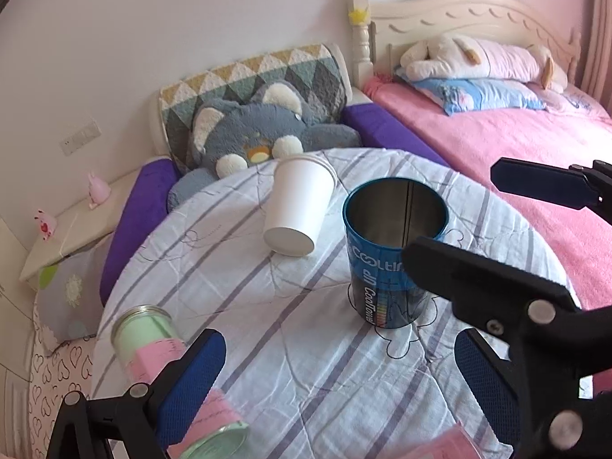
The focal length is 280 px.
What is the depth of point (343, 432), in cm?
17.1
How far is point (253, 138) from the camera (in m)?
0.751
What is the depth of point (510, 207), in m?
0.302
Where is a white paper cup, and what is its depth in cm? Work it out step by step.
Position in the image: (305, 181)
Edge pixels: (279, 253), (313, 155)
Apparent size = √((313 - 279)² + (253 - 155)²) = 104 px
True size ≈ 10.7 cm
Distance = focal length · true size / apparent size = 280 · 10.7 / 104 = 28.8 cm
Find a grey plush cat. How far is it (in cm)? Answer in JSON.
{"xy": [232, 136], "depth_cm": 74.2}
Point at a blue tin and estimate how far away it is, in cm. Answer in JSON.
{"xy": [385, 213], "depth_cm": 19.7}
